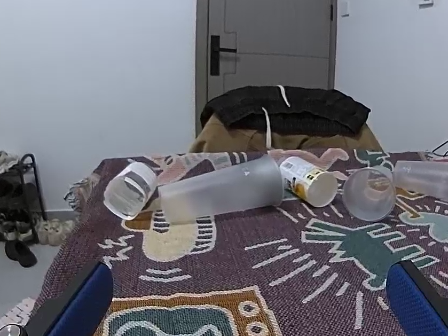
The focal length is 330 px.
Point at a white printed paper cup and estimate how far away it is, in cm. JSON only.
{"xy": [307, 181], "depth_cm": 53.8}
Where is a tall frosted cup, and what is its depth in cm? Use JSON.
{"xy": [222, 189], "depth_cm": 50.0}
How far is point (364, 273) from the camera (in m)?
0.37
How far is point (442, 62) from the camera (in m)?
1.14
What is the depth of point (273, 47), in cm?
190.9
